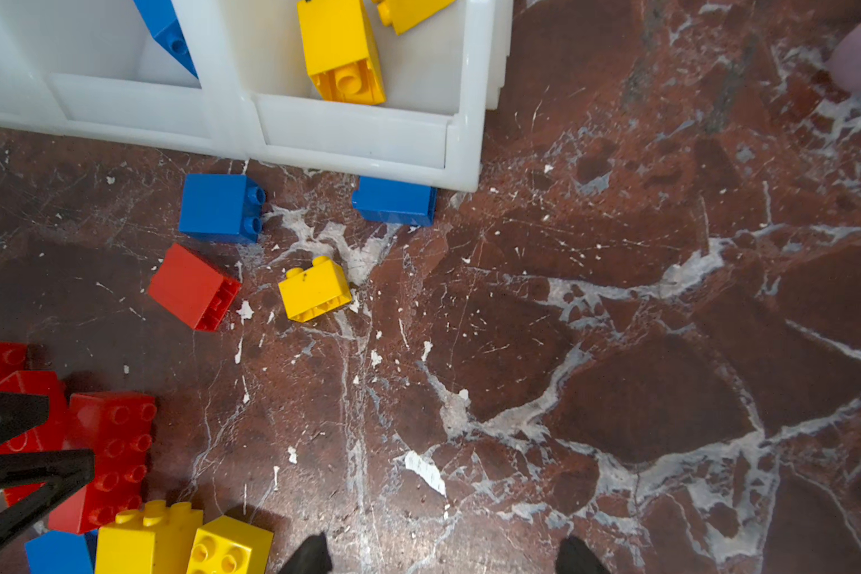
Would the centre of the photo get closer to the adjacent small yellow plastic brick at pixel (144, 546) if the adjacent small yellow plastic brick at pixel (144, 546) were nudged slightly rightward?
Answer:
yes
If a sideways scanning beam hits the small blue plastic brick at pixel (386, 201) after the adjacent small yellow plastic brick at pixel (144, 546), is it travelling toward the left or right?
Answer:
right
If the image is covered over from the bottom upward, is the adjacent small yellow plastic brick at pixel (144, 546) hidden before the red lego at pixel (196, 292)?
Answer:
yes
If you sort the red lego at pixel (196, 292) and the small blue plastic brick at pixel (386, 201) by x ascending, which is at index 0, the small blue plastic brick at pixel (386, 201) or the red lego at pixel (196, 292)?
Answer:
the red lego
